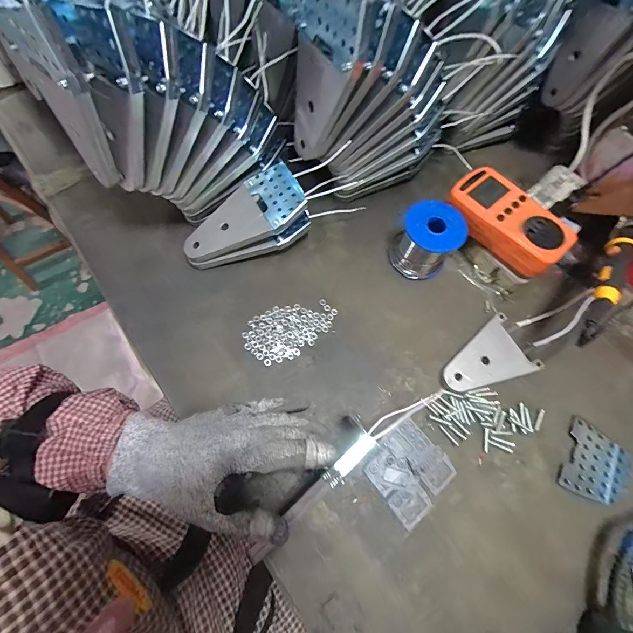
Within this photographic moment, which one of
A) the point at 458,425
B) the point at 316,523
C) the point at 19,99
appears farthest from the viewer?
the point at 19,99

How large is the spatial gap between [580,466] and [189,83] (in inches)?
18.96

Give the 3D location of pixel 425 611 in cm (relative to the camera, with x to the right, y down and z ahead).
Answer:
(8.8, 23.8, 26.2)

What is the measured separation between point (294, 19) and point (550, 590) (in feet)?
1.70

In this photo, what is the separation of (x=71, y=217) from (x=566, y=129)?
0.64m

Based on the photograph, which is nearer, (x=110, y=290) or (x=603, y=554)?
(x=603, y=554)

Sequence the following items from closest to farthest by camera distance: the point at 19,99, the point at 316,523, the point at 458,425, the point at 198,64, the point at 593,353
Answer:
the point at 198,64
the point at 316,523
the point at 458,425
the point at 593,353
the point at 19,99

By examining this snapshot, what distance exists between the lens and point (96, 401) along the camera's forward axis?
265mm

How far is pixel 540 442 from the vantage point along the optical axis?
0.32m

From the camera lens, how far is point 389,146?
1.170 feet

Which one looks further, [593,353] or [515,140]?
[515,140]

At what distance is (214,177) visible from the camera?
0.33 meters

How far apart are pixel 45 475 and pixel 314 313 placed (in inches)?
10.24

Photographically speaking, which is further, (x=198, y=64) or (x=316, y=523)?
(x=316, y=523)

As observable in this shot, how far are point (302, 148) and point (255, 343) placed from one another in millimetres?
203

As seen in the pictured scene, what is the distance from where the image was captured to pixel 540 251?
0.33 metres

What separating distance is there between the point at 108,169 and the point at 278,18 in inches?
7.81

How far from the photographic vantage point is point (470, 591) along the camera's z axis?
267 millimetres

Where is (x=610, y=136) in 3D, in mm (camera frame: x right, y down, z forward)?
(345, -212, 380)

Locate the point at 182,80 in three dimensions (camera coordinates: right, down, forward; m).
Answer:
(-0.103, -0.182, 0.249)

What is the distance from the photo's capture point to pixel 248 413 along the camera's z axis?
0.28m

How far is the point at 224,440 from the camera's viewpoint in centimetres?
24.9

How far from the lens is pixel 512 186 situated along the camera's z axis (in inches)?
13.89
